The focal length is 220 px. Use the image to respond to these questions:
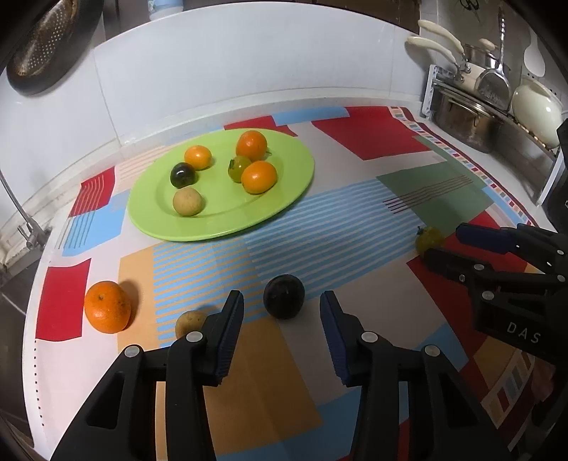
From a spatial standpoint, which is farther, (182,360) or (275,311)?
(275,311)

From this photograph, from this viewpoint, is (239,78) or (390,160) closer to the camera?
(390,160)

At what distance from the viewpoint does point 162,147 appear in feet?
0.971

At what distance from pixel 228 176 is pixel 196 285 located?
0.137 metres

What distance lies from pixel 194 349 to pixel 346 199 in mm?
188

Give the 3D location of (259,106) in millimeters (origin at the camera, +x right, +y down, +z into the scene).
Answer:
(-39, -231, 324)

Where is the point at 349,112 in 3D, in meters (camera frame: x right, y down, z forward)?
(0.134, -0.254, 0.363)

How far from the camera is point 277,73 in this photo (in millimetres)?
298

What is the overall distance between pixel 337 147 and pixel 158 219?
0.249 m

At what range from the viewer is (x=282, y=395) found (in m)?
0.103

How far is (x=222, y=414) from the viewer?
0.309 feet

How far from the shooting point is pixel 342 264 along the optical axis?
0.160 metres

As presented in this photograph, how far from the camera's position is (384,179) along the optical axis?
23.2cm

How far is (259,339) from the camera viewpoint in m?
0.127

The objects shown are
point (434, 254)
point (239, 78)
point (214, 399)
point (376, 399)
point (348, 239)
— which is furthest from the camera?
point (239, 78)

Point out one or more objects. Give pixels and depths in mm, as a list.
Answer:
- tan fruit [190, 321]: 112 mm
- orange [107, 307]: 110 mm
- dark plum [284, 296]: 123 mm
- green plate [284, 199]: 185 mm

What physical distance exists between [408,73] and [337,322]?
601 millimetres

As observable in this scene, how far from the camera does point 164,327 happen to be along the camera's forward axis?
13.1 cm
